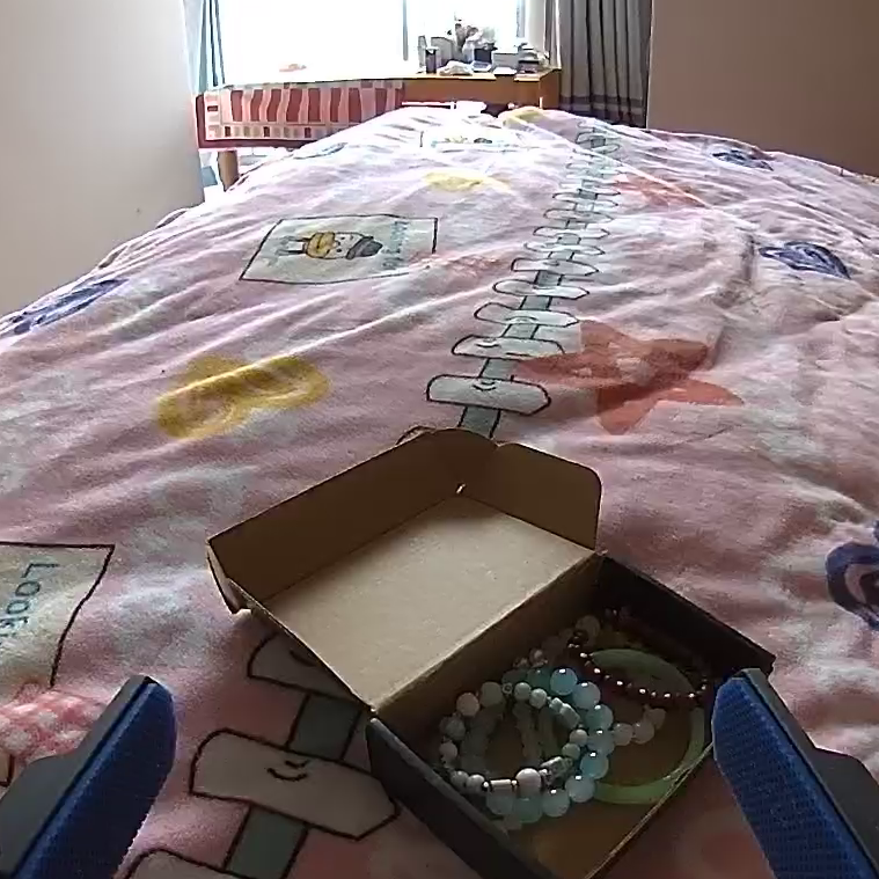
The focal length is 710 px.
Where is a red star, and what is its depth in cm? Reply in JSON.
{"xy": [634, 374], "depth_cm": 51.4}
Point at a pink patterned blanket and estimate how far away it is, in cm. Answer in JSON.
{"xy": [795, 364], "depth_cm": 54.9}
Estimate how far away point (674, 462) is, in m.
0.433
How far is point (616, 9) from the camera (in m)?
1.976
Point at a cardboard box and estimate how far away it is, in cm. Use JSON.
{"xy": [447, 551], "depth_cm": 35.7}
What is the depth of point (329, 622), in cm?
31.7
